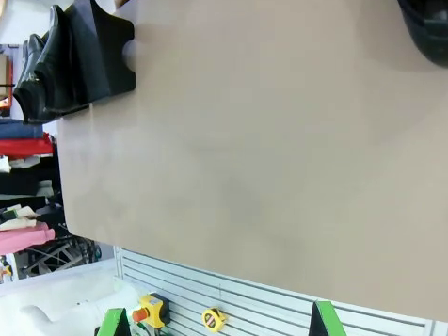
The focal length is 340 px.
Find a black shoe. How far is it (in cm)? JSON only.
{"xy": [433, 6], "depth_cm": 20.7}
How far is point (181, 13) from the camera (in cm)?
55.9
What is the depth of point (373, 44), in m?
0.343
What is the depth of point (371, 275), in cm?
39.8
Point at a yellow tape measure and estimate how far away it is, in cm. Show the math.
Position in the image: (213, 318)
Endpoints: (204, 310), (222, 328)
Size in pixels = √((222 - 204)² + (328 - 310)²) = 25 px
Actual size ≈ 6.3 cm
Distance from the camera = focal length × actual size / size in pixels = 340 × 6.3 / 25 = 85.7 cm
